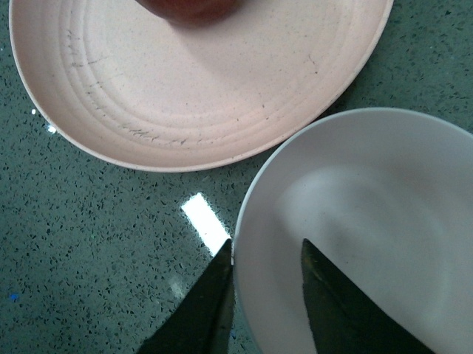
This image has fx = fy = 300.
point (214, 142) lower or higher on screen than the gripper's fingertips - higher
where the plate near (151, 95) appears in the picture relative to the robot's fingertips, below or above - above
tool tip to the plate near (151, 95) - 12.8 cm
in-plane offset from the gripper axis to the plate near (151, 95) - left 6.1 cm, then up 2.4 cm
